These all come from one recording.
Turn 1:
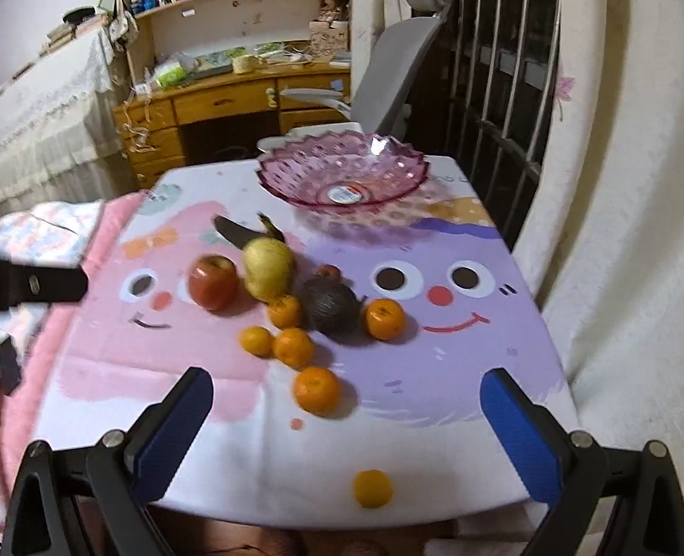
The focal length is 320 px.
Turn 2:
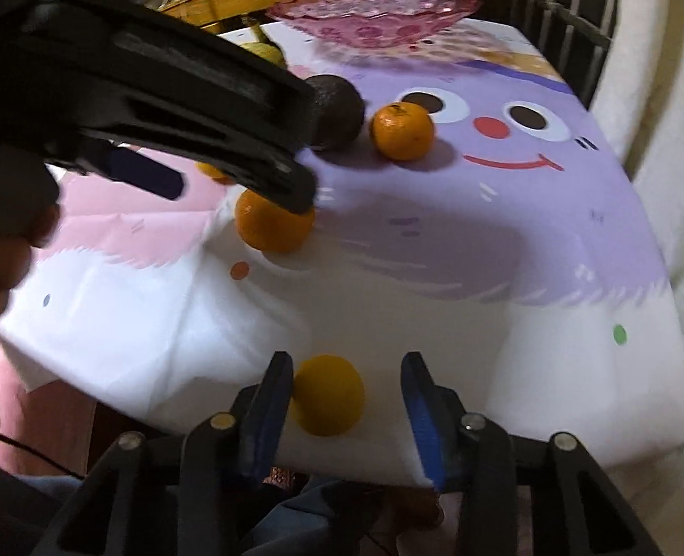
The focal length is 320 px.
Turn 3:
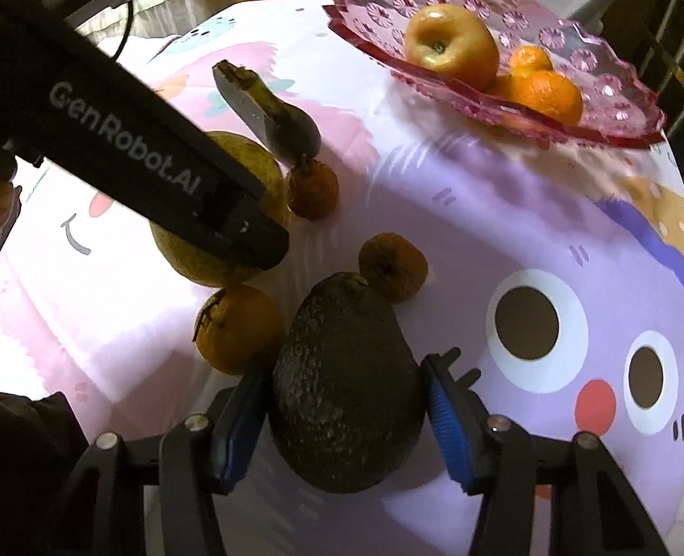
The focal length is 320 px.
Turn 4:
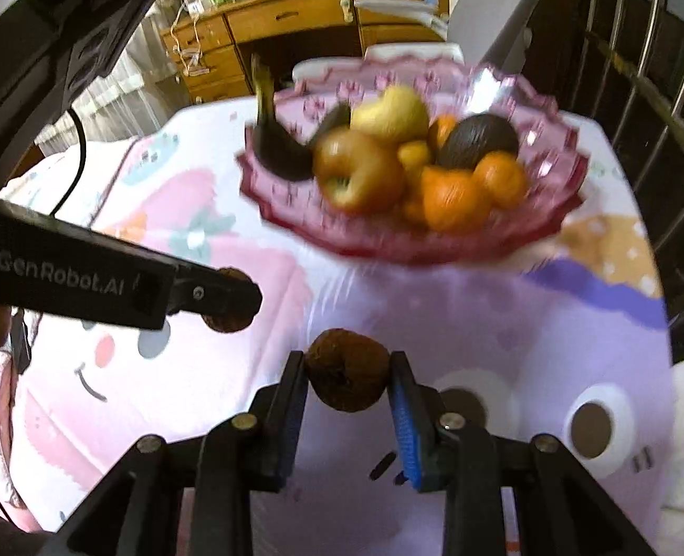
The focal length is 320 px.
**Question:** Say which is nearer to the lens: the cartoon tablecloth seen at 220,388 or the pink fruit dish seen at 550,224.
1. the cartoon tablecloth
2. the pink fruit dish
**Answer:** 2.

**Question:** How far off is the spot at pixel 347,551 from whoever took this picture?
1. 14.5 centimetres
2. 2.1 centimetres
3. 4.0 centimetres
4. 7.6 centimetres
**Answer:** 1.

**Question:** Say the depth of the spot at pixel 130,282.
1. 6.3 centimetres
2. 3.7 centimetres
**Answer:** 1.

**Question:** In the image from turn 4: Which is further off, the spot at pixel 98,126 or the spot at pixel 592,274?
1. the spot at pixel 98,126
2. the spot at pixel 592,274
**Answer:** 1.

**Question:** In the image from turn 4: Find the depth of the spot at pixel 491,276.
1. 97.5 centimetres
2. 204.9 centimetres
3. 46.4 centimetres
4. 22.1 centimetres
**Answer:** 4.

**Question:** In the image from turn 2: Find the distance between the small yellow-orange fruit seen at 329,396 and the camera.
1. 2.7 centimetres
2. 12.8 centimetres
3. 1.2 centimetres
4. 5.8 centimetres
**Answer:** 2.

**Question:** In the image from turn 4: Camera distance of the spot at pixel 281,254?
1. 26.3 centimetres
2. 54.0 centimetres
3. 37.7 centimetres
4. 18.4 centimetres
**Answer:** 1.

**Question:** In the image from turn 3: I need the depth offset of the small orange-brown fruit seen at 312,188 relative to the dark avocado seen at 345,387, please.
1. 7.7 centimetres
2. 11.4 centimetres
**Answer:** 1.

